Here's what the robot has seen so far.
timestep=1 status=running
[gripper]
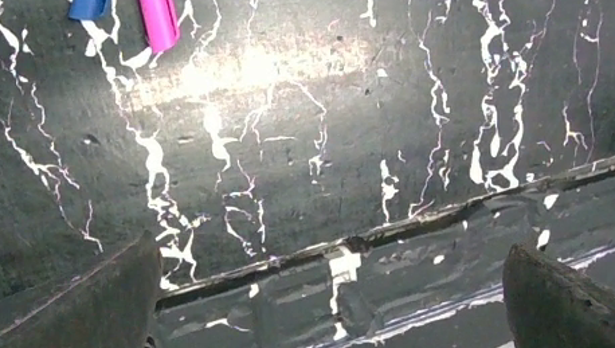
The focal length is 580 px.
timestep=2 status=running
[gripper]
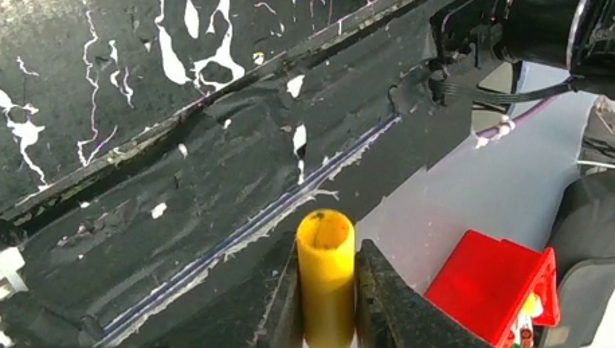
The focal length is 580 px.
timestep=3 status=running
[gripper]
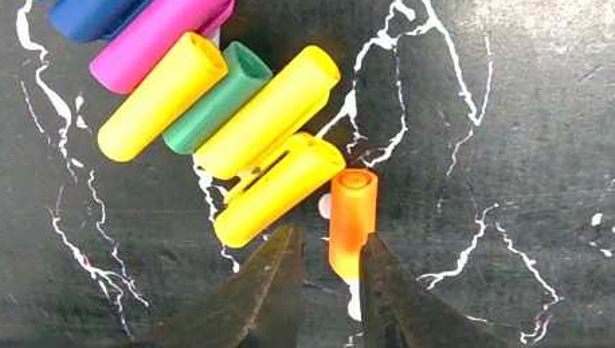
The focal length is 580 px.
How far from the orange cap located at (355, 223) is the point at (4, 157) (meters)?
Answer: ~0.102 m.
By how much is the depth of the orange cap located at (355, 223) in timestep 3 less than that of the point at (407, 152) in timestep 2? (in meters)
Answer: 0.248 m.
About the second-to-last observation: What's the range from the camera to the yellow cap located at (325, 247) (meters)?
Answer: ~0.119 m.
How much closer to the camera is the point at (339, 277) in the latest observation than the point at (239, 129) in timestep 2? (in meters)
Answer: 0.107 m.
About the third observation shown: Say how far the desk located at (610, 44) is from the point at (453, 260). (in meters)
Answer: ~0.074 m.
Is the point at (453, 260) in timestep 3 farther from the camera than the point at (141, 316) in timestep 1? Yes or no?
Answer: Yes.
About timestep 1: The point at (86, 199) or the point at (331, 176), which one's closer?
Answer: The point at (86, 199).
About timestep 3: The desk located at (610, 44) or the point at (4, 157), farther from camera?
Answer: The point at (4, 157).
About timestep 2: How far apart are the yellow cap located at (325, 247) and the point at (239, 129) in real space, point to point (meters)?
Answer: ~0.175 m.
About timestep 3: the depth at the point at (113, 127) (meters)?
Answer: ~0.144 m.
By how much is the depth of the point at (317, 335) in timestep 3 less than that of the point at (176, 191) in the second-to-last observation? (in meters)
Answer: 0.073 m.
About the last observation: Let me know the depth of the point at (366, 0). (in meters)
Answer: ~0.131 m.
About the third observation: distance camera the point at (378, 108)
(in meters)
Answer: ~0.146 m.
